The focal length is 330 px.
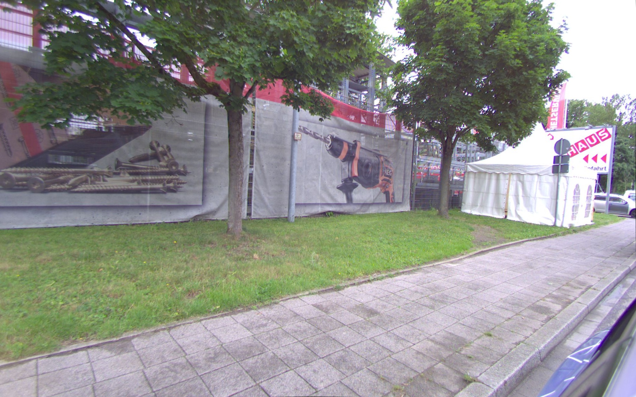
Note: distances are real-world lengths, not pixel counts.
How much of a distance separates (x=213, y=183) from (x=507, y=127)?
836cm

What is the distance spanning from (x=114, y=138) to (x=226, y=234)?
324 cm

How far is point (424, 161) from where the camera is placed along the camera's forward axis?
49.2 feet

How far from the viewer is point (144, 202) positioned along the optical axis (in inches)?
299

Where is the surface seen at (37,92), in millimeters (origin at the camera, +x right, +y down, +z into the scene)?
(-3580, -1274, 4262)

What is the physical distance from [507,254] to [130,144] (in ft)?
28.2

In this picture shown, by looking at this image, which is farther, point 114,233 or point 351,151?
point 351,151

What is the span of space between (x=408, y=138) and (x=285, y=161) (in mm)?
6507

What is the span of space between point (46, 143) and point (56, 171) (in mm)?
536

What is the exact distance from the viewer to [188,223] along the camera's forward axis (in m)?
7.99

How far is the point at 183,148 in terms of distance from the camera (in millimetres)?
8085

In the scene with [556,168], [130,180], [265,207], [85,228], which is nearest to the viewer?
[85,228]

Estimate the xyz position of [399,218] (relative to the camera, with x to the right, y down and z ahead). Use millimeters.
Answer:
(2921, 772, 11219)

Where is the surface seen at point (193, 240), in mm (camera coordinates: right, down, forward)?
(-2225, 811, 6092)

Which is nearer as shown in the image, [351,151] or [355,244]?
[355,244]

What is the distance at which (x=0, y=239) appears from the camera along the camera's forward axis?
5.04m

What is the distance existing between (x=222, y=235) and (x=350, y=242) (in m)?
2.69

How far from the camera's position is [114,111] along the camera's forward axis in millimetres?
4434

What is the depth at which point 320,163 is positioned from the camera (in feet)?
36.0

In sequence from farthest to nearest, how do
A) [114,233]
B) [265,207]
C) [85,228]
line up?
[265,207], [85,228], [114,233]

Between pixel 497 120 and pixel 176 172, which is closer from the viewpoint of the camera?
pixel 176 172

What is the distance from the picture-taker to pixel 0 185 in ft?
19.8

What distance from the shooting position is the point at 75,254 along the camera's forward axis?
15.2 ft
